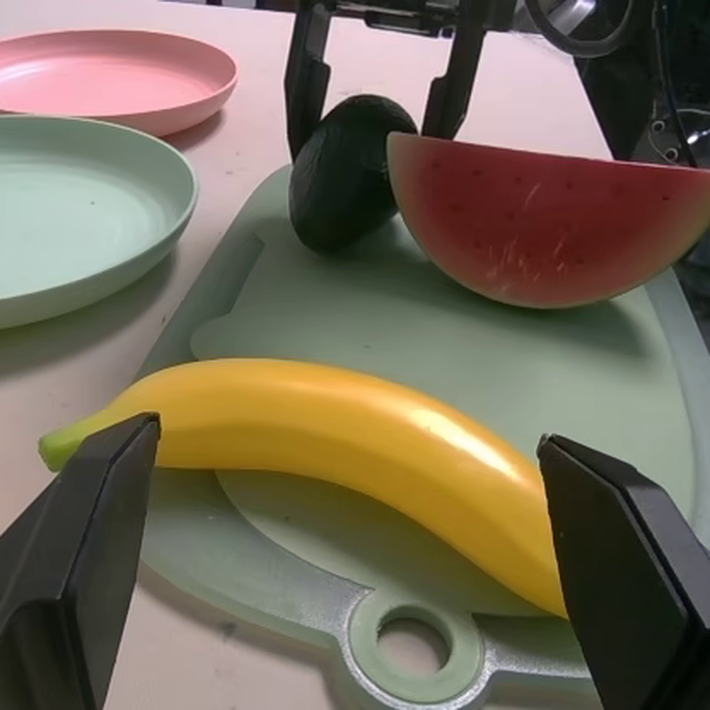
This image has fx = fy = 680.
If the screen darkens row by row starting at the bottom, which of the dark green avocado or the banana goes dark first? The banana
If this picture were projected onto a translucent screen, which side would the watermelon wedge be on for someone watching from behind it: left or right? Left
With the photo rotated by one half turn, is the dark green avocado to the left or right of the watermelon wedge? Right
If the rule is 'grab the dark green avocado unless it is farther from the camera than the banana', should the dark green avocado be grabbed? No
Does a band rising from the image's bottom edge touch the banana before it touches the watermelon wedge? Yes
